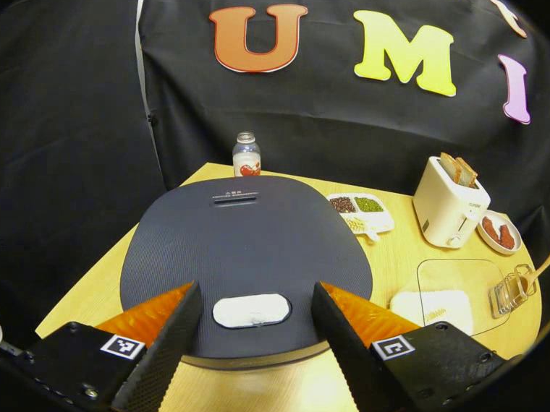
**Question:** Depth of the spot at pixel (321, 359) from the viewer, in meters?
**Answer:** Looks like 0.254 m.

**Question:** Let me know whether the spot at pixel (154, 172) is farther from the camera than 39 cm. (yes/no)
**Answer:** Yes.

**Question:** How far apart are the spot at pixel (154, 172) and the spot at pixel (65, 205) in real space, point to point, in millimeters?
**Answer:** Roughly 418 mm in a straight line.

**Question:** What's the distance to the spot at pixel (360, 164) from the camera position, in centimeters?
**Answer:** I'd estimate 68.6 cm.

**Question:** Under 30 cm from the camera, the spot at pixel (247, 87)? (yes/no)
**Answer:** No.

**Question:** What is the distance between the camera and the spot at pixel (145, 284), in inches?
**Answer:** About 6.1 in from the camera.

